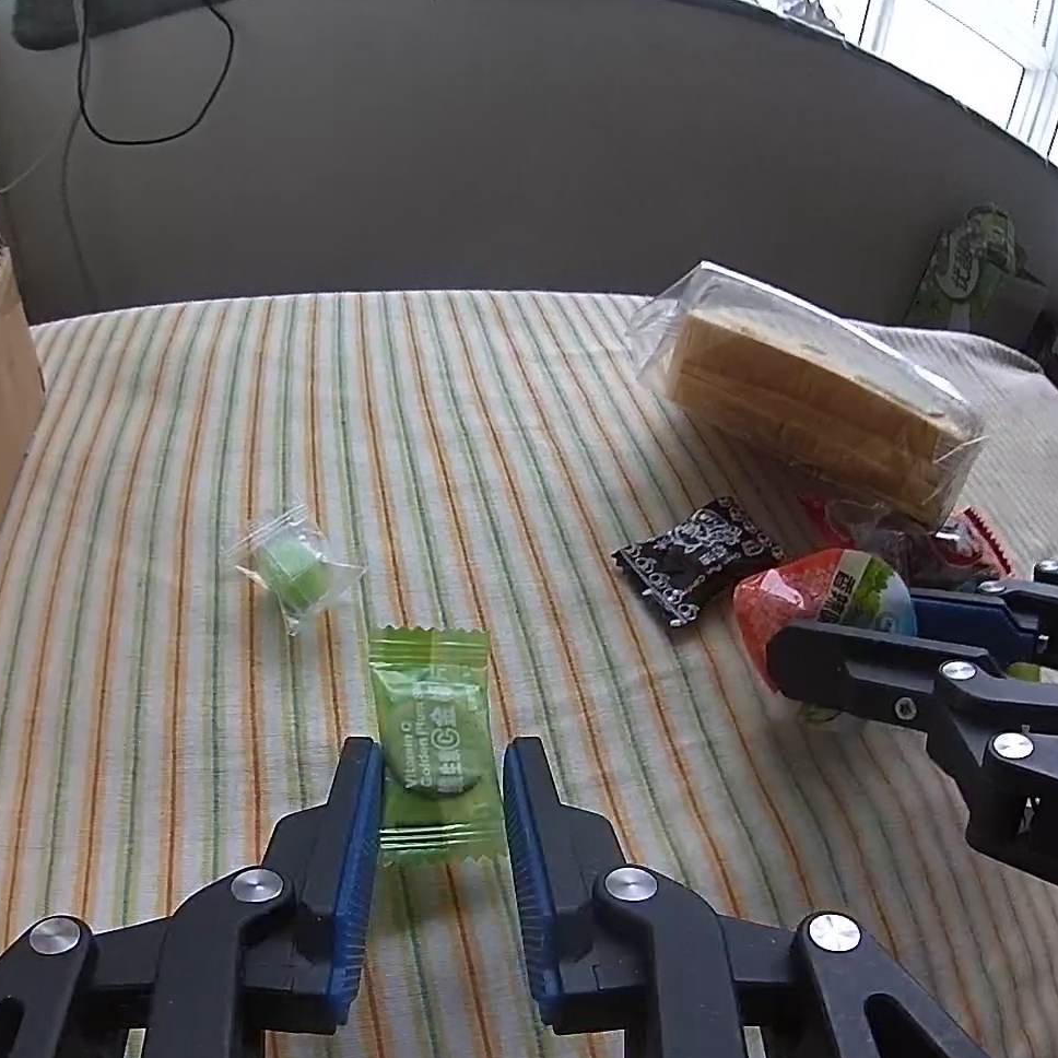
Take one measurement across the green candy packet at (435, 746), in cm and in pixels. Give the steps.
Physical span ≈ 4.5 cm
Edges: (427, 629), (444, 858)
Span in pixels = sqrt((444 - 427)^2 + (858 - 629)^2) = 230 px
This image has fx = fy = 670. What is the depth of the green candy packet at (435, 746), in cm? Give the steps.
Depth = focal length * physical span / span in pixels = 670 * 4.5 / 230 = 13.1 cm
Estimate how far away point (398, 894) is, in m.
0.120
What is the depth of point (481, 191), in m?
0.577
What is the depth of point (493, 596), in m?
0.171
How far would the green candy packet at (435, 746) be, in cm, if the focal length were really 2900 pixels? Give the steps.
Depth = focal length * physical span / span in pixels = 2900 * 4.5 / 230 = 56.7 cm
